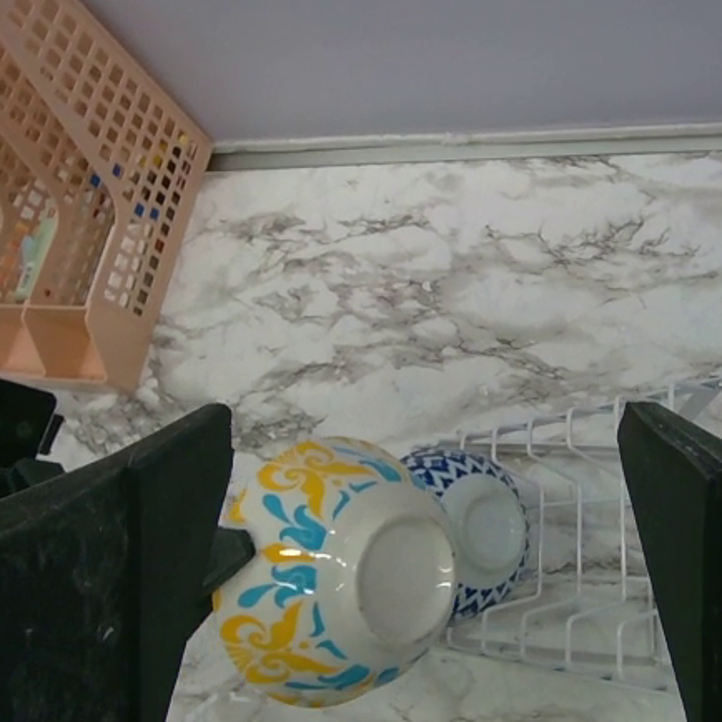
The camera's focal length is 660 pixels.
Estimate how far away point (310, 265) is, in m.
0.687
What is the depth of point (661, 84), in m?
0.590
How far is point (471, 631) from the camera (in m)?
0.512
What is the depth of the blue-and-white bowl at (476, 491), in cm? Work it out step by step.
Physical size ~ 9.8 cm
Edge pixels: (452, 449), (500, 600)
Size in the image = sqrt((500 - 452)**2 + (600 - 449)**2) = 158 px
Distance = focal length * physical size / size in the image = 660 * 9.8 / 158 = 40.9 cm
